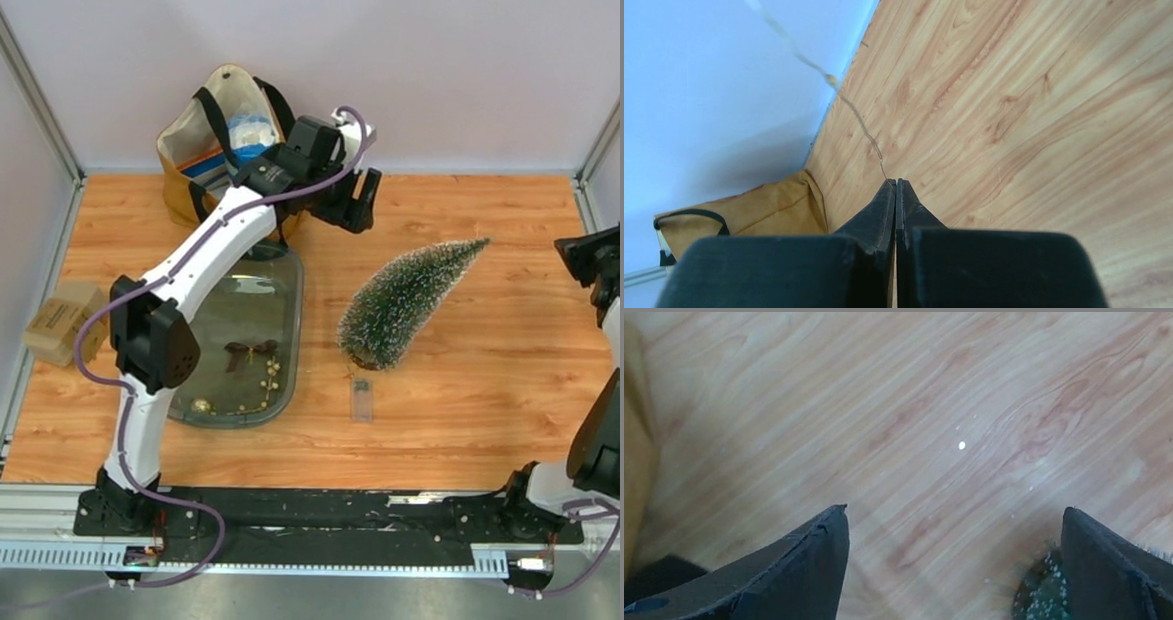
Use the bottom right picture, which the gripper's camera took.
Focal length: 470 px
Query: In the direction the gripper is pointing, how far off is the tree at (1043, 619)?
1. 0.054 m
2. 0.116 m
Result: 1
